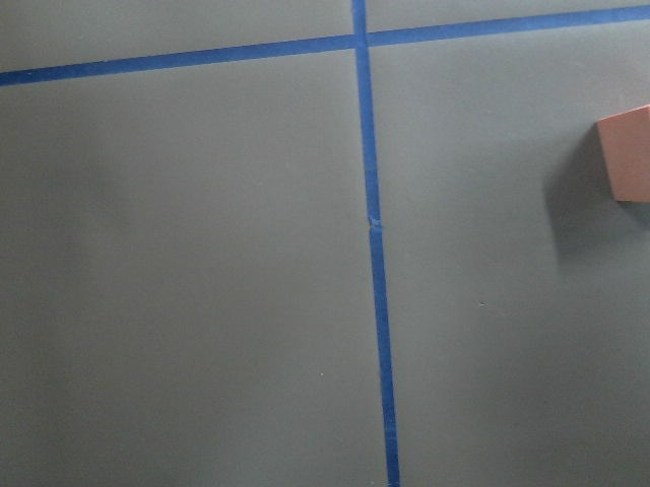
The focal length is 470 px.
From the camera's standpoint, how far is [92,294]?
363 mm

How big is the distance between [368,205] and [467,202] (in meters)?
0.07

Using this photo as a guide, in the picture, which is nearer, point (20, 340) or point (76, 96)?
point (76, 96)

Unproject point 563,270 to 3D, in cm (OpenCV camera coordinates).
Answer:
(17.8, 1.8, 35.3)

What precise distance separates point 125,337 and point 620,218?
384mm

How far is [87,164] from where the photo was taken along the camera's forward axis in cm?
35.2

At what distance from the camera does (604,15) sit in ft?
1.09

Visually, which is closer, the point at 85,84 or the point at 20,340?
the point at 85,84

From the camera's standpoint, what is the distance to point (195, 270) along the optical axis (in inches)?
14.15

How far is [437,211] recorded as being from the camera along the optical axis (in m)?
0.35

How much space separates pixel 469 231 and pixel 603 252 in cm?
10.1

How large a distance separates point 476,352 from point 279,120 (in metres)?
0.23

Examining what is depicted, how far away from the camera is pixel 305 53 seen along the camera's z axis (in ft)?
1.11

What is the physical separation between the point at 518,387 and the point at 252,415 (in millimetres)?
208

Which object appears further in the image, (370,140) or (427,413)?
(427,413)

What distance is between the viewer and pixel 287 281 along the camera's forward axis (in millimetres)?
359

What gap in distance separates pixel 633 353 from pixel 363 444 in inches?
8.62

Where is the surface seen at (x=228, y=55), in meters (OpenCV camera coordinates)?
(-0.070, -0.138, 0.340)

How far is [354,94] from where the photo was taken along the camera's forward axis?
34.1 cm

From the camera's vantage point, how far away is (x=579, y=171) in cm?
34.4

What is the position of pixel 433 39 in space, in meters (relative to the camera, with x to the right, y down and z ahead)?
(0.077, -0.148, 0.336)
